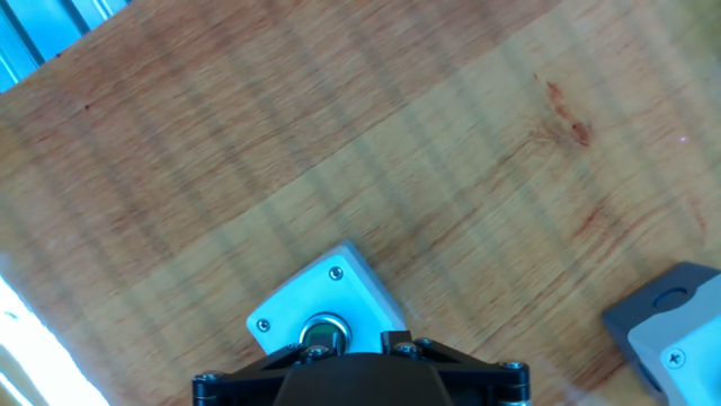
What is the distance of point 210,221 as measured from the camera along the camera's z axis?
1.212 feet

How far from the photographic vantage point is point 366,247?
1.205 feet

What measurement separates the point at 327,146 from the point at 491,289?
157 mm

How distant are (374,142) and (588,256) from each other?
6.78 inches

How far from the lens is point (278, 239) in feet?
1.210

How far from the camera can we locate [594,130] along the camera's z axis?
14.01 inches

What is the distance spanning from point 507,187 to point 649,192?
0.322ft

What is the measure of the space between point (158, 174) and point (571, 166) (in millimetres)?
294

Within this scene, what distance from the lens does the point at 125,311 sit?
1.234 feet

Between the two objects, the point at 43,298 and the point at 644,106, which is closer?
the point at 644,106

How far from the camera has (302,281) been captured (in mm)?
295

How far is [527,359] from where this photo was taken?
0.369 m

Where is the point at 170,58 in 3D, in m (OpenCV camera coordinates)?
(-0.137, -0.107, 0.361)

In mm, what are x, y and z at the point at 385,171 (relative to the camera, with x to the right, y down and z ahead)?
(15, -27, 363)

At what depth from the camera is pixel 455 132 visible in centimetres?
35.9

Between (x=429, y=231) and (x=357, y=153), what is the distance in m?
0.076

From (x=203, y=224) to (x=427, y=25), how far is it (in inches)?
8.38

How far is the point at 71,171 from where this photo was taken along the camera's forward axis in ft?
1.211

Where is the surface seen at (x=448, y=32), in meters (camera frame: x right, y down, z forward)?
(0.058, -0.123, 0.354)
